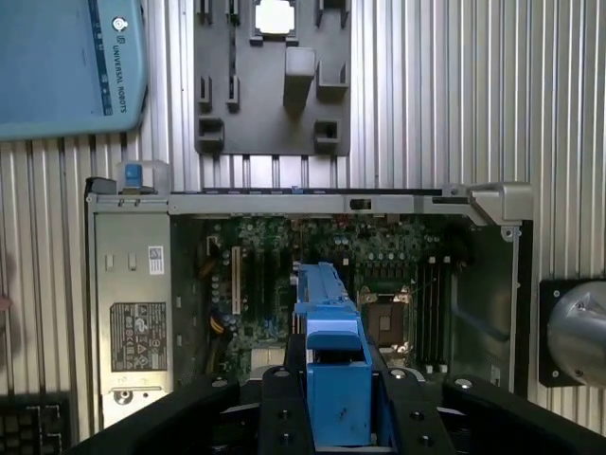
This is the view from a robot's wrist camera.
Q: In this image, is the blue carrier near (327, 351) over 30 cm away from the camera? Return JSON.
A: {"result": false}
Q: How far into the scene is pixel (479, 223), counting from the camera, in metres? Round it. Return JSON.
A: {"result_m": 0.37}
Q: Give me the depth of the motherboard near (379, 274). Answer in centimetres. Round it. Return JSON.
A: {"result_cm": 50}
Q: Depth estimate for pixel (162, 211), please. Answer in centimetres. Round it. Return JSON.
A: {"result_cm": 33}
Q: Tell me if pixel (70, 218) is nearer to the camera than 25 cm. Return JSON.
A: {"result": false}
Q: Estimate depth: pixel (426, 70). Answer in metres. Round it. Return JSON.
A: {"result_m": 0.51}
